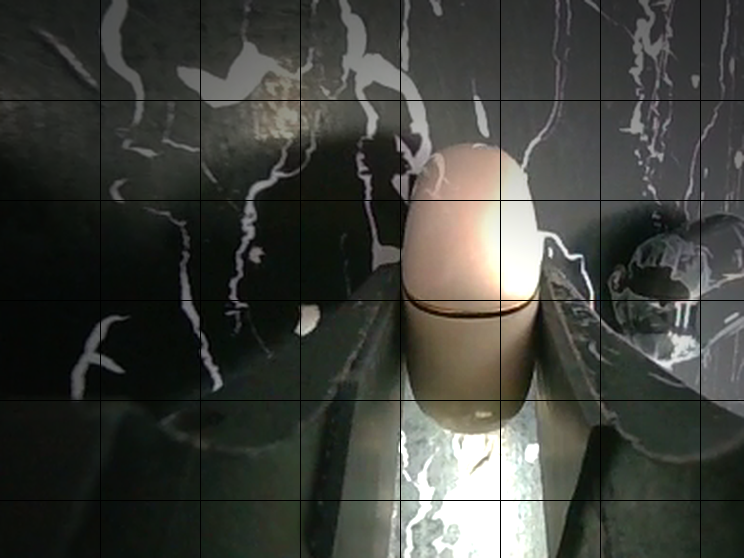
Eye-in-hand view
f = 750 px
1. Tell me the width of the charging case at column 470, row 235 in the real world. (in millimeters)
21
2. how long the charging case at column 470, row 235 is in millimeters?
50
